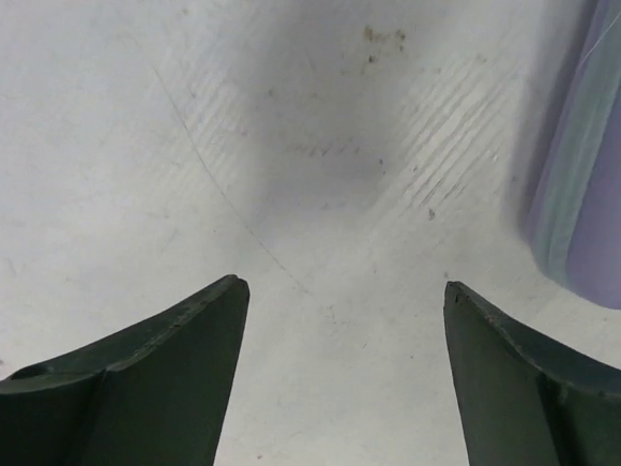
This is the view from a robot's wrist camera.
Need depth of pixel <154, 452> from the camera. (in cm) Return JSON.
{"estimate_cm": 8.8}
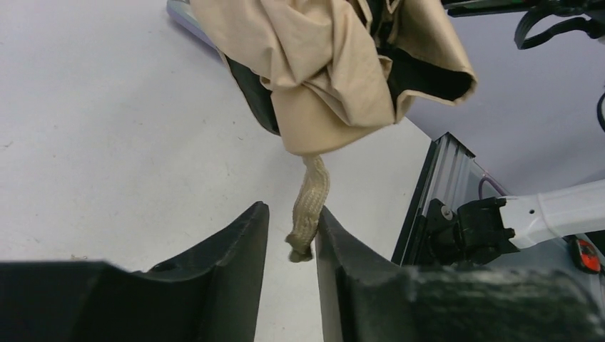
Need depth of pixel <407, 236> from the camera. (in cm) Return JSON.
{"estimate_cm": 54.5}
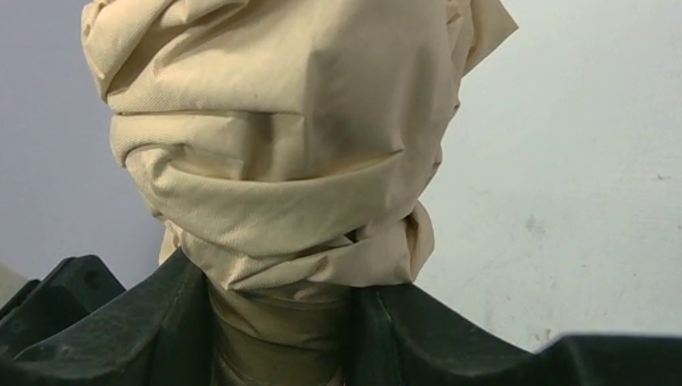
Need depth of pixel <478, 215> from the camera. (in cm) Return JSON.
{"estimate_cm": 55.2}
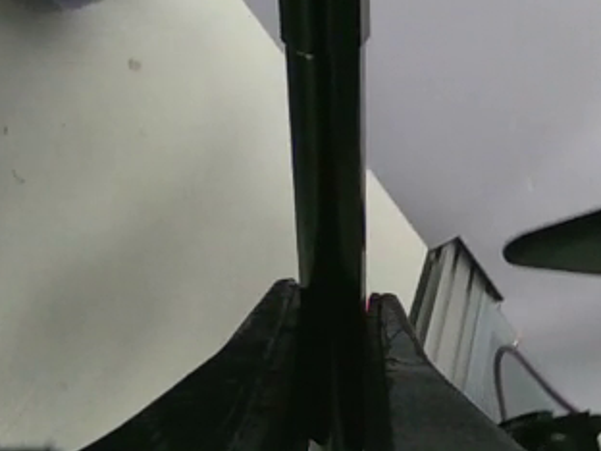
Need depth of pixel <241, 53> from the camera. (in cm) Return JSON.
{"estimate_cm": 70.3}
